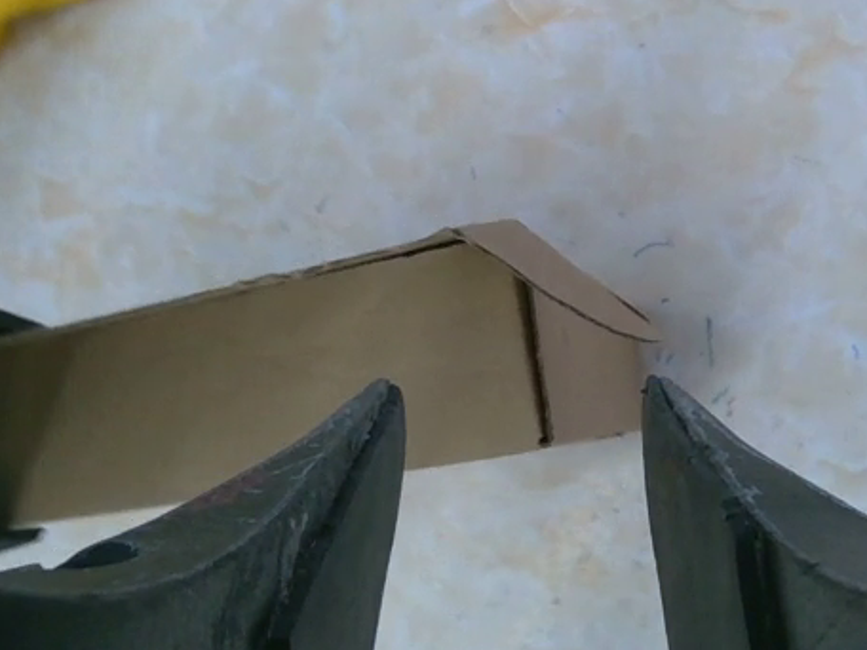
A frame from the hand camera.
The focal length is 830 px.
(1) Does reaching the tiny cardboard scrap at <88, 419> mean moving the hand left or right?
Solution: left
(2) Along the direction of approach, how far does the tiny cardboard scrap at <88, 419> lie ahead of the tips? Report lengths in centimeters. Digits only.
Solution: 5.2
